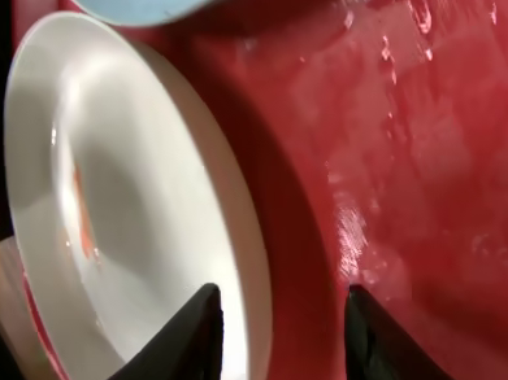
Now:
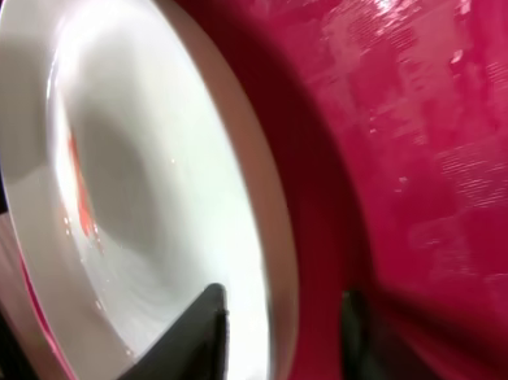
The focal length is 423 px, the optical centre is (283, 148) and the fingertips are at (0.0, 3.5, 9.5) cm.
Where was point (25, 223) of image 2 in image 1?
[30, 245]
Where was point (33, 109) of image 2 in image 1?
[40, 145]
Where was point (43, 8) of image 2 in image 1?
[52, 60]
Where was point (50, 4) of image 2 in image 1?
[58, 57]
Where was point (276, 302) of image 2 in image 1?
[251, 313]
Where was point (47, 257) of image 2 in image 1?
[50, 278]
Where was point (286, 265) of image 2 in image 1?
[261, 284]
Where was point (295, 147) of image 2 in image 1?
[268, 184]
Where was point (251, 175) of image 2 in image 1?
[228, 207]
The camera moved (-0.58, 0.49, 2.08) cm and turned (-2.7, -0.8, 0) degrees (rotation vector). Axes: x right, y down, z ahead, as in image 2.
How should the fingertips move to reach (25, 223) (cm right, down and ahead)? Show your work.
In image 1: (30, 245)
Lens distortion: small, but the point shifts too little to triangulate reliably
Depth ≈ 21.3 cm
Right of the camera = (x - centre x) × depth / focal length = (25 - 283) × 21.3 / 423 = -13.0 cm
Down from the camera = (y - centre y) × depth / focal length = (223 - 148) × 21.3 / 423 = 3.8 cm
From the fingertips = (right, down, depth) - fingertips = (-13.0, 3.8, 21.3) - (0.0, 3.5, 9.5) = (-13.0, 0.3, 11.8) cm
Between the fingers? no
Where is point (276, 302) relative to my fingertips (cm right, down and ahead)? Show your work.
In image 1: (251, 313)
Lens distortion: small
Corrected for the turn = (251, 313) rotated by (2.7, 0.8, 0) degrees = (257, 290)
Shift in x = 257 - 276 = -19 px
Pixels from centre = 257 - 283 = -26 px
Depth = (focal length × move right - pixels from centre × move ahead) / shift = (423 × (-0.58) - (-26) × 2.08) / (-19) = (-245.34 - (-54.08)) / (-19) = -191.26 / (-19) = 10.1 cm
Right of the camera = (x - centre x) × depth / focal length = (276 - 283) × 10.1 / 423 = -0.2 cm
Down from the camera = (y - centre y) × depth / focal length = (302 - 148) × 10.1 / 423 = 3.7 cm
From the fingertips = (right, down, depth) - fingertips = (-0.2, 3.7, 10.1) - (0.0, 3.5, 9.5) = (-0.2, 0.2, 0.6) cm
Between the fingers? yes
